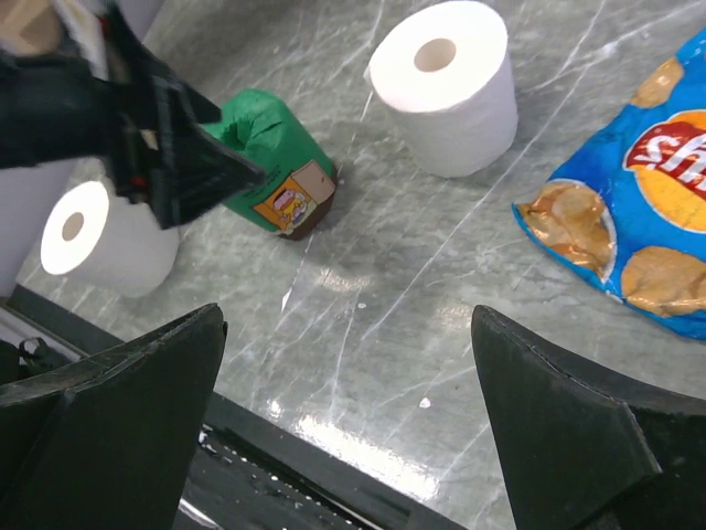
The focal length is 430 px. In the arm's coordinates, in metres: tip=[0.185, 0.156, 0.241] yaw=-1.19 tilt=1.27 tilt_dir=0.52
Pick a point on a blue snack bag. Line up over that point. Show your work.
Blue snack bag: pixel (619, 214)
Where the gripper would land: (478, 381)
Offset right in the picture ≈ 0.120 m
Offset up in the picture ≈ 0.114 m
Picture right, in the arm's axes = (cos(yaw), sin(yaw)) = (cos(-1.19), sin(-1.19)) = (0.372, -0.928)
Picture up, in the arm's axes = (-sin(yaw), cos(yaw)) = (0.928, 0.372)
Move = offset right × picture right + offset up × picture up = 0.120 × (0.372, -0.928) + 0.114 × (0.928, 0.372) = (0.150, -0.069) m
Target = tip + move = (0.185, 0.156) + (0.150, -0.069) = (0.335, 0.087) m
Distance to move = √(0.150² + (-0.069)²) = 0.165 m
Lined up before the move (within 0.02 m)? 0.165 ≥ 0.02, so no
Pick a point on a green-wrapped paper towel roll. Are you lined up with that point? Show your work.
Green-wrapped paper towel roll: pixel (258, 126)
Where the gripper would land: (478, 381)
Offset right in the picture ≈ -0.153 m
Offset up in the picture ≈ 0.217 m
Picture right, in the arm's axes = (cos(yaw), sin(yaw)) = (cos(-1.19), sin(-1.19)) = (0.372, -0.928)
Picture up, in the arm's axes = (-sin(yaw), cos(yaw)) = (0.928, 0.372)
Move = offset right × picture right + offset up × picture up = -0.153 × (0.372, -0.928) + 0.217 × (0.928, 0.372) = (0.144, 0.223) m
Target = tip + move = (0.185, 0.156) + (0.144, 0.223) = (0.329, 0.379) m
Distance to move = √(0.144² + 0.223²) = 0.265 m
Lined up (within 0.02 m)? 0.265 ≥ 0.02, so no
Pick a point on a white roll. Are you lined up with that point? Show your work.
White roll: pixel (439, 71)
Where the gripper would land: (478, 381)
Offset right in the picture ≈ 0.010 m, after correcting for the viewing angle (in raw pixels, the point is left of the landing spot)
Offset up in the picture ≈ 0.227 m
Picture right, in the arm's axes = (cos(yaw), sin(yaw)) = (cos(-1.19), sin(-1.19)) = (0.372, -0.928)
Picture up, in the arm's axes = (-sin(yaw), cos(yaw)) = (0.928, 0.372)
Move = offset right × picture right + offset up × picture up = 0.010 × (0.372, -0.928) + 0.227 × (0.928, 0.372) = (0.214, 0.075) m
Target = tip + move = (0.185, 0.156) + (0.214, 0.075) = (0.399, 0.231) m
Distance to move = √(0.214² + 0.075²) = 0.227 m
Lined up (within 0.02 m)? 0.227 ≥ 0.02, so no
